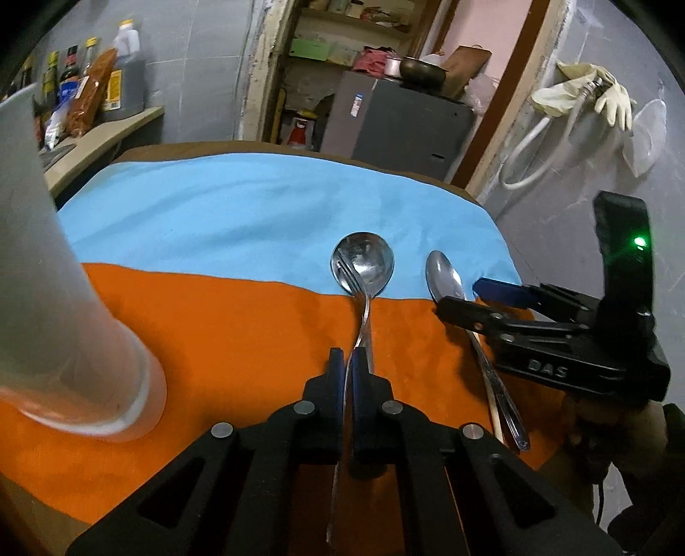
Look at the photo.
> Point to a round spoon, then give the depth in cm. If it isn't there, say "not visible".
x=364, y=263, 17.9 cm
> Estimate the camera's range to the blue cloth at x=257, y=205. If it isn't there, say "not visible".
Roughly 18.3 cm from the viewpoint.
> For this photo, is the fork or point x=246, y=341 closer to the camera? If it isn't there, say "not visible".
point x=246, y=341
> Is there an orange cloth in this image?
yes
